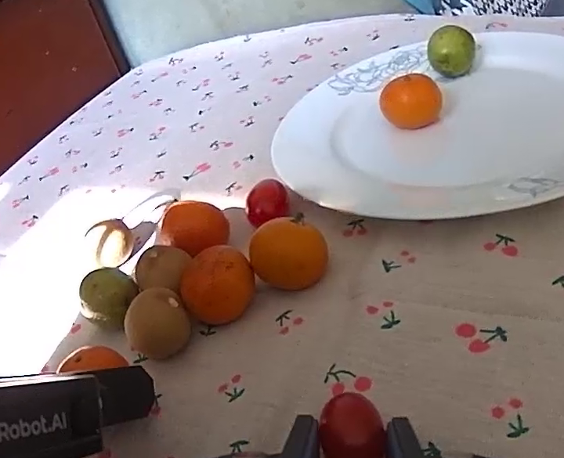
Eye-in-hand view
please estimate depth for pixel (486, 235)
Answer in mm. It's about 219 mm away.
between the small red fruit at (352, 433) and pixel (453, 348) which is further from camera pixel (453, 348)
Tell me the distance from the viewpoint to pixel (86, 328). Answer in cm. Pixel (86, 328) sits about 26.2 cm away.
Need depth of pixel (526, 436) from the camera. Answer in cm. 14.8 cm.
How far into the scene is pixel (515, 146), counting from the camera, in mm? That's 255 mm.
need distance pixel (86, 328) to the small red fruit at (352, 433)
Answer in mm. Close to 169 mm.
